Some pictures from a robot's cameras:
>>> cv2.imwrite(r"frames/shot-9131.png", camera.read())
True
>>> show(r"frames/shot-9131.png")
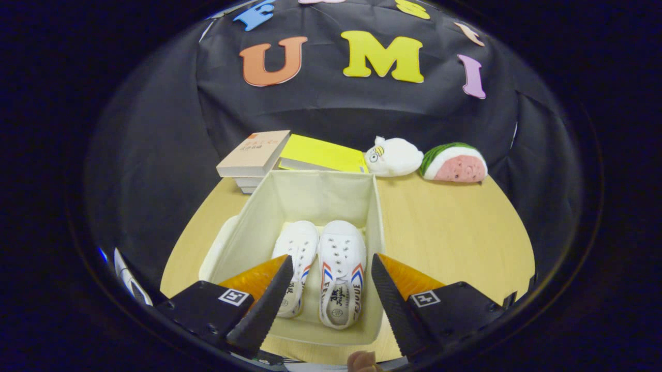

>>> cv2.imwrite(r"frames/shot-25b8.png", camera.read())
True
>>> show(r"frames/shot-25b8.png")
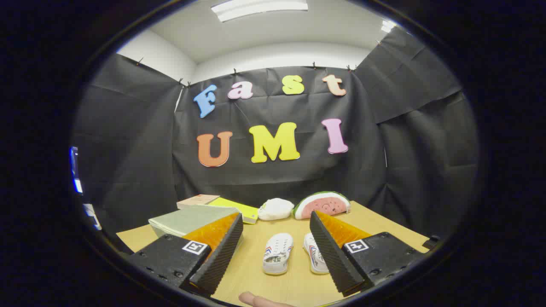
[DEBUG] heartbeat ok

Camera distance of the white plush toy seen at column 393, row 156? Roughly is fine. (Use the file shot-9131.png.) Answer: About 44 centimetres.
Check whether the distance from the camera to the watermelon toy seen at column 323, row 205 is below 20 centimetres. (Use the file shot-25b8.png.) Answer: No.
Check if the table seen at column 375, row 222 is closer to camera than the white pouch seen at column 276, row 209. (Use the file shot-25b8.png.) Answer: Yes.
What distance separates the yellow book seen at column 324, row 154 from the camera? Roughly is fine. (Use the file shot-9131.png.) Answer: That's 46 centimetres.
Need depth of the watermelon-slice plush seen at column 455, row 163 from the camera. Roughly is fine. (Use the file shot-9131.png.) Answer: The watermelon-slice plush seen at column 455, row 163 sits about 43 centimetres away.
